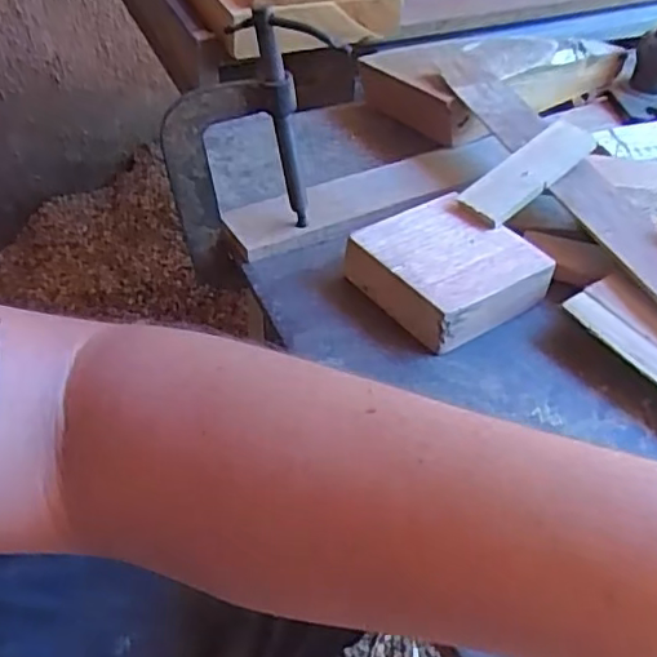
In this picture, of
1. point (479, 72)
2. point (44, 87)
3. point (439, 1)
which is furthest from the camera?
point (44, 87)

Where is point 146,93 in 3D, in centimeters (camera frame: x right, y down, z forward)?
(-34.3, -44.2, 137.0)

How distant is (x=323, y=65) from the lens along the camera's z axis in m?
0.726

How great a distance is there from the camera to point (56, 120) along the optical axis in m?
1.351

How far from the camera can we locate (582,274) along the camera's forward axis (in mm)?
463

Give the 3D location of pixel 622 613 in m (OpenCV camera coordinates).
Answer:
(0.055, 0.054, 0.137)

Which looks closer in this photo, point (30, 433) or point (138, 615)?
point (30, 433)

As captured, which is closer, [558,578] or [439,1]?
[558,578]

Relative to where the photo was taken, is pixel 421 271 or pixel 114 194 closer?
pixel 421 271

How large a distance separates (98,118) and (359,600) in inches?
53.51

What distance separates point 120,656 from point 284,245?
0.276m

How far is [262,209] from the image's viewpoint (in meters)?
0.507

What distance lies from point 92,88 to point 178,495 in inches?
50.55

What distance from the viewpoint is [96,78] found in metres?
1.318

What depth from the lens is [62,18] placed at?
121.8 cm

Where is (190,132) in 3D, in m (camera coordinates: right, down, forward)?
(-0.084, -0.118, 0.439)

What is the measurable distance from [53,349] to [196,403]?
66mm

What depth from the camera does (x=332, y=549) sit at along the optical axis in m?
0.184

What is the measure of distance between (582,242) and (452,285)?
12.4 centimetres

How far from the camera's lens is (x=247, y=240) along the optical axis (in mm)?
483

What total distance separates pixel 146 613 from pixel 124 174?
3.792 feet

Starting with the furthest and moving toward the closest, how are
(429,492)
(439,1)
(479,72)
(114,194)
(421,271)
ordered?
1. (114,194)
2. (439,1)
3. (479,72)
4. (421,271)
5. (429,492)

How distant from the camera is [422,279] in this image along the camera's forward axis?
42.6 centimetres
